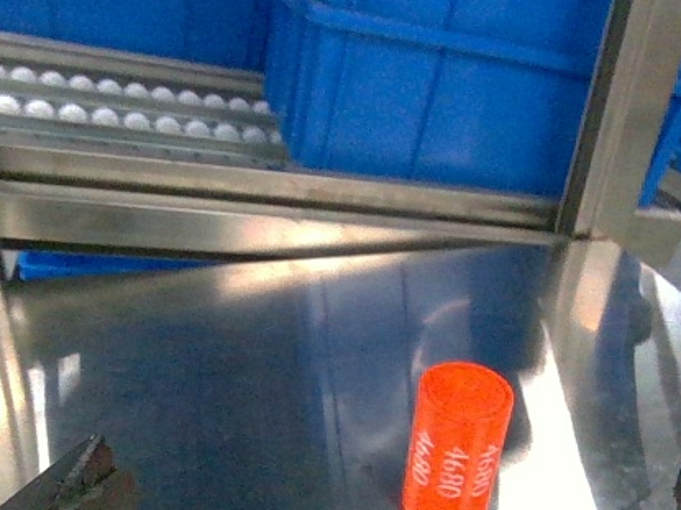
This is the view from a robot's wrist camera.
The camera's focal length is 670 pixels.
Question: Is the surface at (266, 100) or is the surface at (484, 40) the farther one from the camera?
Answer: the surface at (266, 100)

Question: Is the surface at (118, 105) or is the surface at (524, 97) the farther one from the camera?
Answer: the surface at (118, 105)

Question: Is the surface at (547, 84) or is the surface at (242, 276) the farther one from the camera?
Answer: the surface at (547, 84)

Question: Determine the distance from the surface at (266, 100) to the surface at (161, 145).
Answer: 20.4 centimeters

